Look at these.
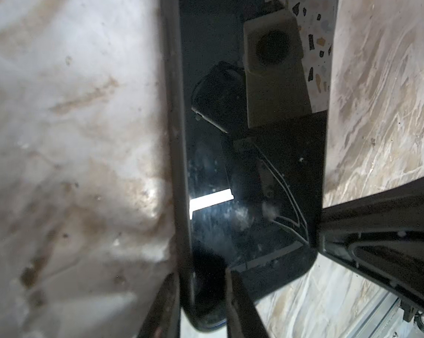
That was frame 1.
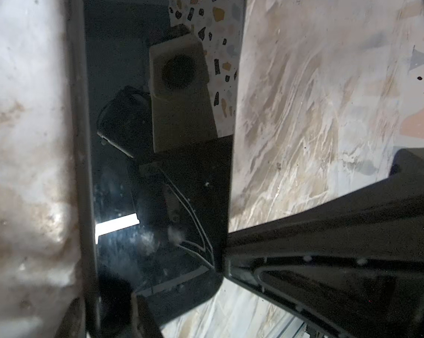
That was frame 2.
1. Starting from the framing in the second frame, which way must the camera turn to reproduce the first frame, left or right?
Left.
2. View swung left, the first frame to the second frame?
No.
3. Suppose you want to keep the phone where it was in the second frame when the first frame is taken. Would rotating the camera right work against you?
No.
